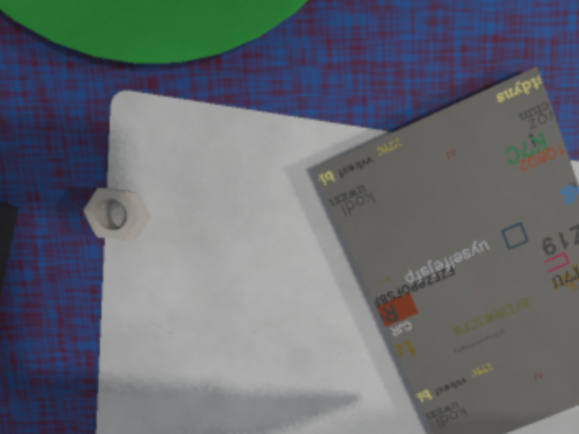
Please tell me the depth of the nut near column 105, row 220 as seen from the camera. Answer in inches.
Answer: 10.6
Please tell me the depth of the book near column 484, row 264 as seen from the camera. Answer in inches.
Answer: 8.9
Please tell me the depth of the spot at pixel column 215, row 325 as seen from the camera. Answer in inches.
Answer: 10.5
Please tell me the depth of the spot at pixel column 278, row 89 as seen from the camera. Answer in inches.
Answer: 10.1
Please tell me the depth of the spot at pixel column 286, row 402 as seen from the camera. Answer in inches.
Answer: 10.2
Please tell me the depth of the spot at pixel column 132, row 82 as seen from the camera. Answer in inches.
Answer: 10.7
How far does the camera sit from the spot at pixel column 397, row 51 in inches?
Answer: 9.6
